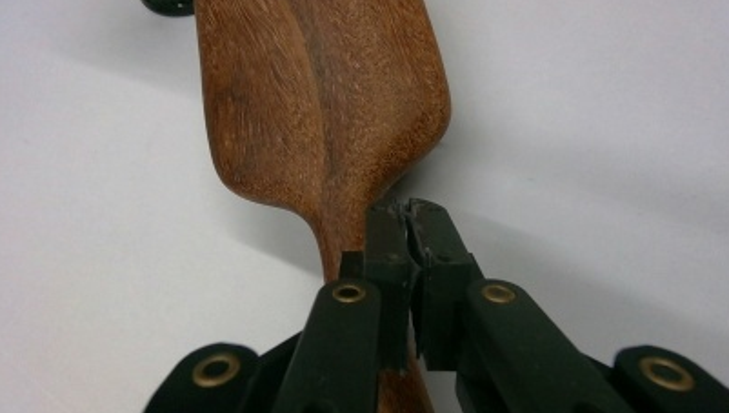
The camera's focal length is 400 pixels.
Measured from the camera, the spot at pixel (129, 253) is 16 cm away.
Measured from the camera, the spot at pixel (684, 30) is 14 cm away.
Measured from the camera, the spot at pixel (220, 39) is 13 cm away.
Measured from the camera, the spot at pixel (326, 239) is 10 cm away.
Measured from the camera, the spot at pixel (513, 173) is 14 cm away.
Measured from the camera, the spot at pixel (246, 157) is 12 cm away.
